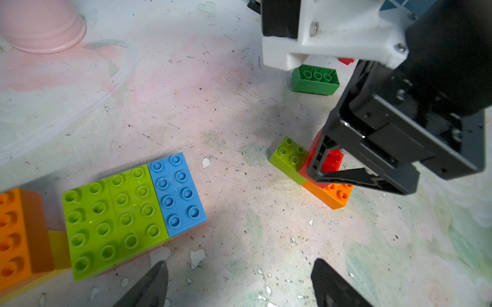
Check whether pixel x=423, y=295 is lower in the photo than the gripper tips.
yes
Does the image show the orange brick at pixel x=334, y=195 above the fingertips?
yes
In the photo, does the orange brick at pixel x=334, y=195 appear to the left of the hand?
no
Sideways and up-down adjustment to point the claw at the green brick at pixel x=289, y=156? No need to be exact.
right: 6 cm and up: 1 cm
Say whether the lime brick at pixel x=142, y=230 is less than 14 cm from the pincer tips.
yes
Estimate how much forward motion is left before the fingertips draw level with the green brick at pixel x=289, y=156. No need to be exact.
12 cm
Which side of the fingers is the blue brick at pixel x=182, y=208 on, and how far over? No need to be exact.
left: 5 cm
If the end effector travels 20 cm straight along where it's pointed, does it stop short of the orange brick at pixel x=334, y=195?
no
